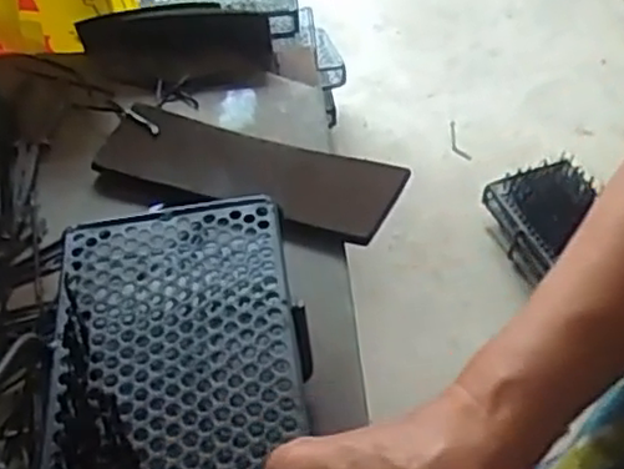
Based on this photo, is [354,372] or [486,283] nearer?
[354,372]

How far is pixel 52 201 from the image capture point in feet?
2.17

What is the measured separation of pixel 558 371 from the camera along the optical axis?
33.5 cm

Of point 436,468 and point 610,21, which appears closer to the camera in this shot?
point 436,468

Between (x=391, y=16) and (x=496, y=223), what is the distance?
0.59m

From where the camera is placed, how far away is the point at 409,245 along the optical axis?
1.29 metres

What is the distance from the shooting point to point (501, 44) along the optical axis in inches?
61.97

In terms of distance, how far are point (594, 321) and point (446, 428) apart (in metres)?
0.08

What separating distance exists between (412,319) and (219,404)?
0.73 m

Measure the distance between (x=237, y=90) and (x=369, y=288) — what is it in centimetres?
48.0

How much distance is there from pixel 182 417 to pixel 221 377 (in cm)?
3.2

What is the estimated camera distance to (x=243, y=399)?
44.7 centimetres

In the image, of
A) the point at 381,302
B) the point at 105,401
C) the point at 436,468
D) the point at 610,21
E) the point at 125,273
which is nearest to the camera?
the point at 436,468

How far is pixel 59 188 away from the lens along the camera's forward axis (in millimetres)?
671

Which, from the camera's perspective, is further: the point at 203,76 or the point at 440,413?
the point at 203,76

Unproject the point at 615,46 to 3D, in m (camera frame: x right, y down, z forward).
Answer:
(0.583, -0.361, 1.569)

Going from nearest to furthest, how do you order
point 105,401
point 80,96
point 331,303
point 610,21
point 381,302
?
point 105,401 < point 331,303 < point 80,96 < point 381,302 < point 610,21

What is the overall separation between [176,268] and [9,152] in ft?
0.90

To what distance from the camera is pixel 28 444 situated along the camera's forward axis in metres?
0.52

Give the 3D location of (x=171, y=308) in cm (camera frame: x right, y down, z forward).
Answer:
(-8.6, 4.5, 48.9)

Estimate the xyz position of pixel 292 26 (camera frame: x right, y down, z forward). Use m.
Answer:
(-0.029, -0.307, 1.175)

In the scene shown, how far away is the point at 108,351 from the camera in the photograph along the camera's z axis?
47.2 cm

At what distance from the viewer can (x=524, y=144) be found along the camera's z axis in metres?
1.43
